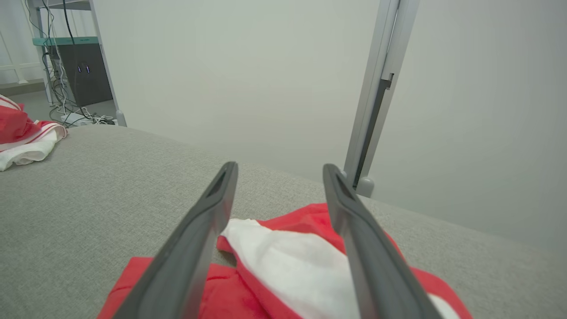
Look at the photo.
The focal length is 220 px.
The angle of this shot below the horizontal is 26°.
